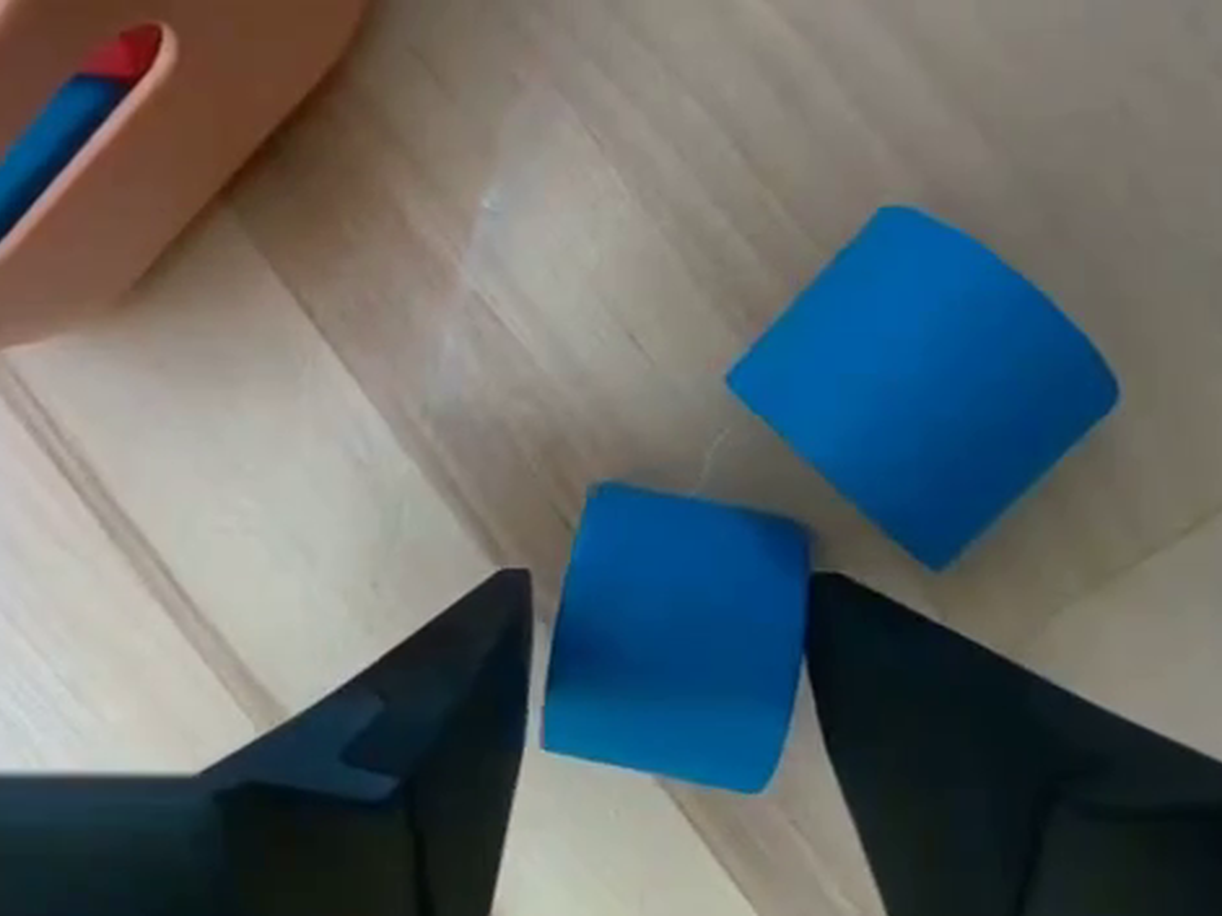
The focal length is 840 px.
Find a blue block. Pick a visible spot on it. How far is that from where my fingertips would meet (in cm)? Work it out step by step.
Where the fingertips would meet: at (670, 622), depth ≈ 11.0 cm
Blue block: at (678, 637), depth ≈ 10.0 cm
Forward = object depth - fingertip depth = 10.0 - 11.0 = -1.0 cm
Right of the fingertips ≈ 0.0 cm
Down from the fingertips ≈ 0.0 cm
Distance = √(forward² + right² + down²) = √((-1.0)² + 0.0² + 0.0²) = 1.0 cm
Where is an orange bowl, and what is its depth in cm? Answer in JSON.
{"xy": [3, 141], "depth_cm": 7.5}
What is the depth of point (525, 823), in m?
0.128
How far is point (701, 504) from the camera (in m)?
0.112
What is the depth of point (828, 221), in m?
0.112
